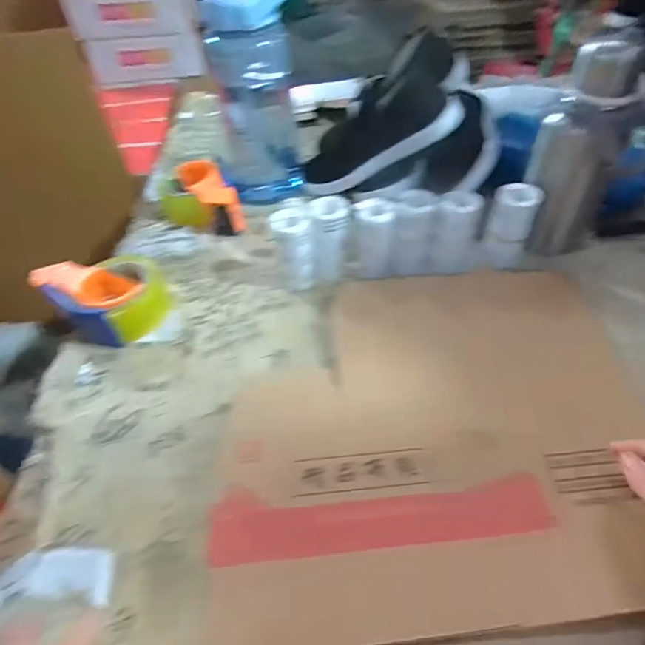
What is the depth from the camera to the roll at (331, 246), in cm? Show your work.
Edges: (328, 196), (336, 283)
Real span across the view ≈ 10.8 cm
Span in pixels = √((336 - 328)² + (283 - 196)²) = 87 px
Focal length ≈ 440 px
Depth = focal length × real span / span in pixels = 440 × 10.8 / 87 = 54.6 cm
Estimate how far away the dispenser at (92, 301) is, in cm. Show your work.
Edges: (29, 283), (160, 270)
Real span across the view ≈ 16.0 cm
Span in pixels = √((160 - 29)² + (283 - 270)²) = 132 px
Depth = focal length × real span / span in pixels = 440 × 16.0 / 132 = 53.3 cm
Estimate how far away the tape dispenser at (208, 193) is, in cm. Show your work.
Edges: (159, 200), (239, 200)
Real span across the view ≈ 12.1 cm
Span in pixels = 239 - 159 = 80 px
Depth = focal length × real span / span in pixels = 440 × 12.1 / 80 = 66.5 cm
